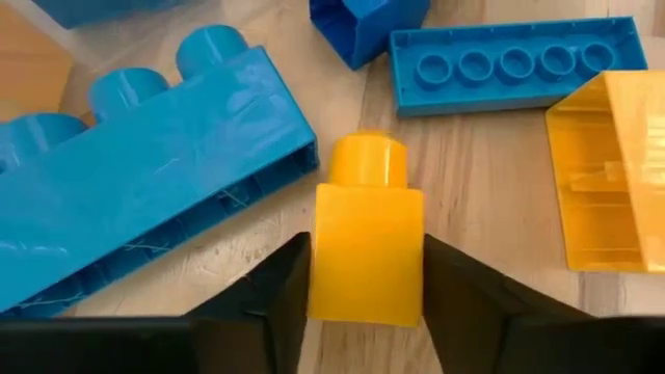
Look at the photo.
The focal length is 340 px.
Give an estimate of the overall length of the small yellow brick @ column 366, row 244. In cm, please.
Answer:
5.7
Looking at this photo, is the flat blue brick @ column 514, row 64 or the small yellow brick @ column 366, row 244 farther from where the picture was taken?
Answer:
flat blue brick
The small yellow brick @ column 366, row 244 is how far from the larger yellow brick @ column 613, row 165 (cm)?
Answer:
8.0
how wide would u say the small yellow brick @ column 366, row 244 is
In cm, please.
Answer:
3.1
